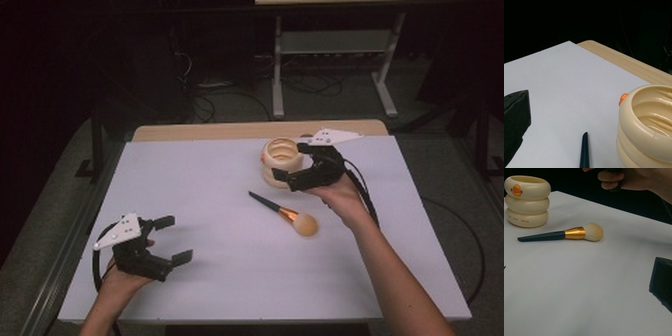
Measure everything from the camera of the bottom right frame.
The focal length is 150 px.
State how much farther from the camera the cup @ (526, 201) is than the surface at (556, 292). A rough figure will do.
approx. 10 cm
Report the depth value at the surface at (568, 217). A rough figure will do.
approx. 45 cm
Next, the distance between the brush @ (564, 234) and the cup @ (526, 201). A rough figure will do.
approx. 11 cm
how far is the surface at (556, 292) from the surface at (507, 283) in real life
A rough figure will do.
approx. 7 cm
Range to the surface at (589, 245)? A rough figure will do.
approx. 34 cm
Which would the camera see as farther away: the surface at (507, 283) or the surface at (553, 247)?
the surface at (553, 247)
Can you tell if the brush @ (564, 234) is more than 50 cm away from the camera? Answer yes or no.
no
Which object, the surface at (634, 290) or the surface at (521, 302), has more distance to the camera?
the surface at (634, 290)
